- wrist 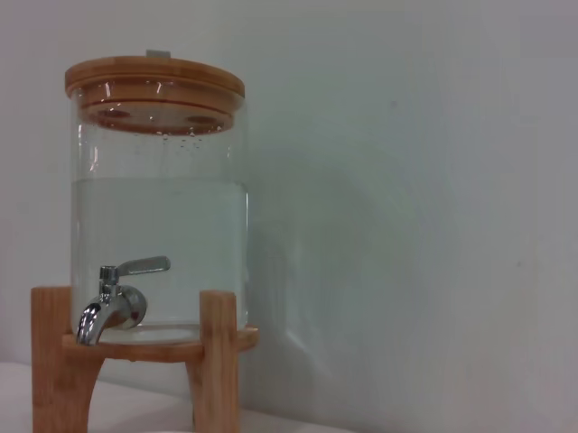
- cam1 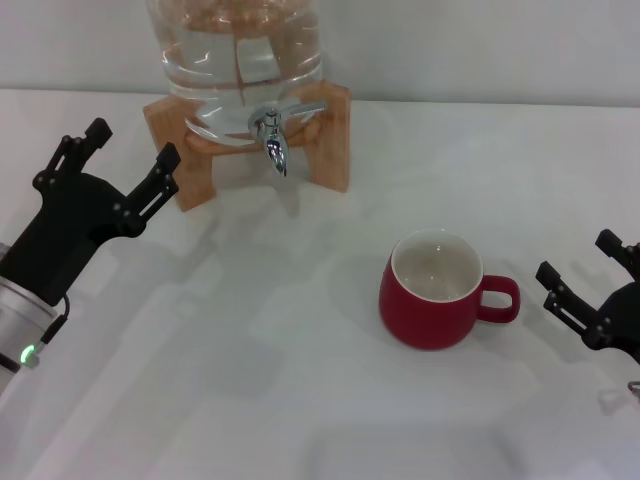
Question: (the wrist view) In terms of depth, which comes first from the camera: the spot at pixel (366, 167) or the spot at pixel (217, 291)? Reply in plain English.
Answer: The nearer one is the spot at pixel (217, 291).

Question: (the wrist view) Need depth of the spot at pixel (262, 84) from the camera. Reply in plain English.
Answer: Maybe 0.598 m.

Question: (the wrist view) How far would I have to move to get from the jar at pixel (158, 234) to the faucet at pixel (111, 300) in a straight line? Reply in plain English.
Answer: 0.060 m

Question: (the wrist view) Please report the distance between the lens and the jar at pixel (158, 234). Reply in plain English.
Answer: Estimated at 0.423 m.

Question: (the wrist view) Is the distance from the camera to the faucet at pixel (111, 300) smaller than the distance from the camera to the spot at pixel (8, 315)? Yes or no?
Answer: Yes.

